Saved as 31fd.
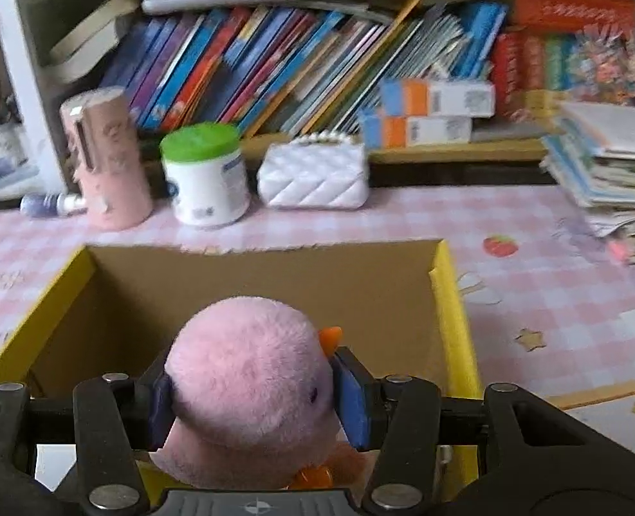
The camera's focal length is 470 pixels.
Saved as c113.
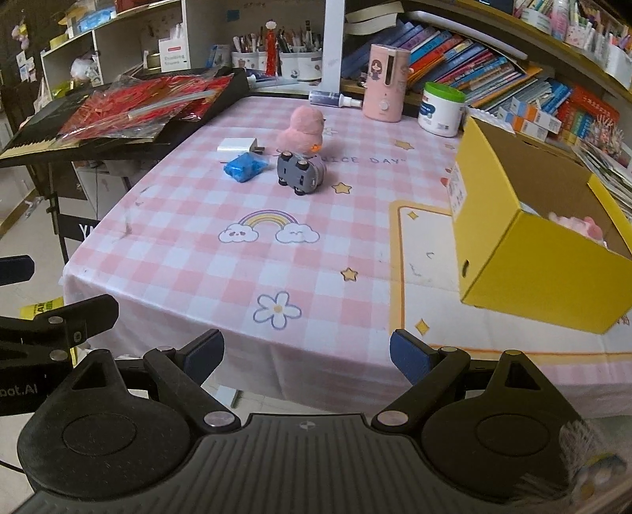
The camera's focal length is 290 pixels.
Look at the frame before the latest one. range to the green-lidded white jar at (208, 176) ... 0.515 m
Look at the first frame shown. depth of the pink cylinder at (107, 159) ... 0.517 m
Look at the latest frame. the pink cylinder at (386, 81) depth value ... 0.492 m
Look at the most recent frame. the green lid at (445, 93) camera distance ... 0.474 m
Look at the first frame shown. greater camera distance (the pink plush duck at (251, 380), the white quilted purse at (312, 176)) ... The white quilted purse
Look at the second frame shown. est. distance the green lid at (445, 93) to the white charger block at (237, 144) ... 0.422 m
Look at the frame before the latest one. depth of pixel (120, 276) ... 0.316 m
